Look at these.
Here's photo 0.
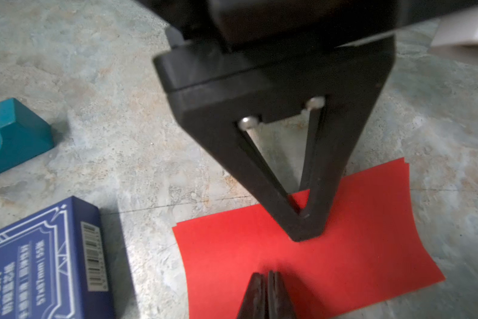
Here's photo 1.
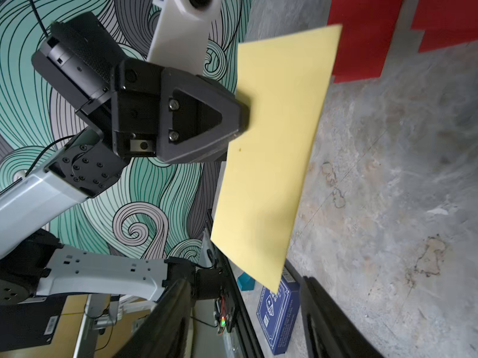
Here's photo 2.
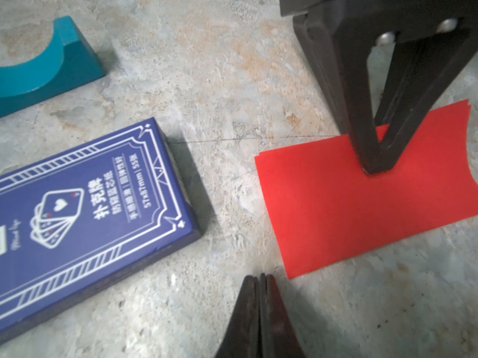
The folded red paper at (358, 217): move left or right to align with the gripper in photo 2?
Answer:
left
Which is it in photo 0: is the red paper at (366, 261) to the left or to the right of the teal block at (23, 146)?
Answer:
right
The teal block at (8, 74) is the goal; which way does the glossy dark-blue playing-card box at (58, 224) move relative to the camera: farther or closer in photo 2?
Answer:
farther
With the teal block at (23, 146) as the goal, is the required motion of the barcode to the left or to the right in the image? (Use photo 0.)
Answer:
left
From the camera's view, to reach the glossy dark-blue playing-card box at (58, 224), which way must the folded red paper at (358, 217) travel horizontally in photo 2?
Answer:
left
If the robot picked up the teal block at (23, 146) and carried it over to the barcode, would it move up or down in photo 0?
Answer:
down
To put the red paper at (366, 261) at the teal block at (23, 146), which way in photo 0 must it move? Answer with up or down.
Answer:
up
